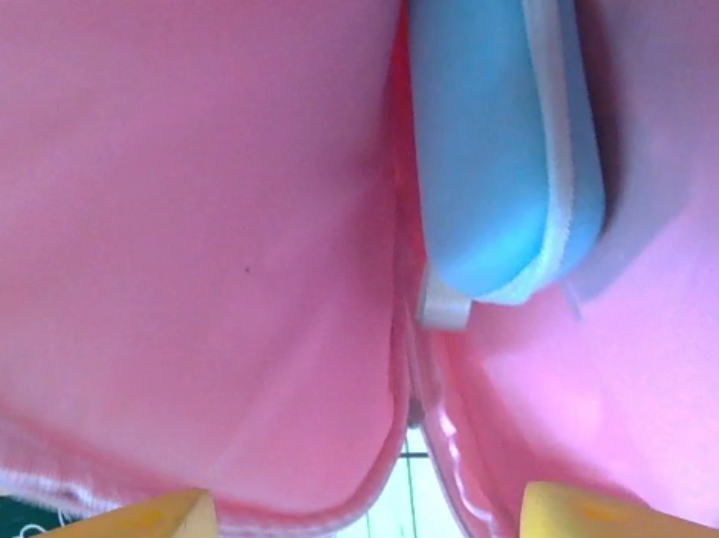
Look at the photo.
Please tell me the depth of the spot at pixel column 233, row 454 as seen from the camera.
16.5 centimeters
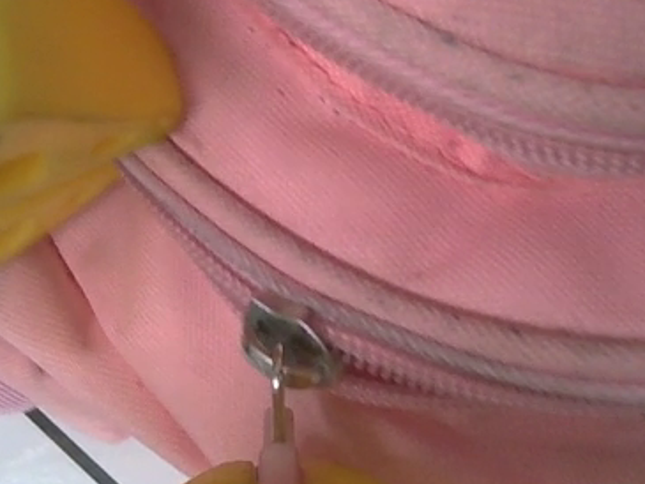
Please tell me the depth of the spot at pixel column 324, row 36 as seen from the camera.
8.3 centimeters
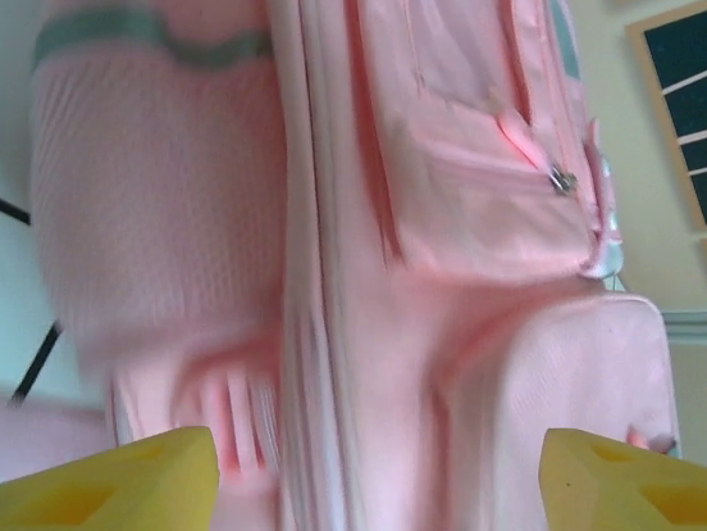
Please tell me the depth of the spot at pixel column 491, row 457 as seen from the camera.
14.9 centimeters
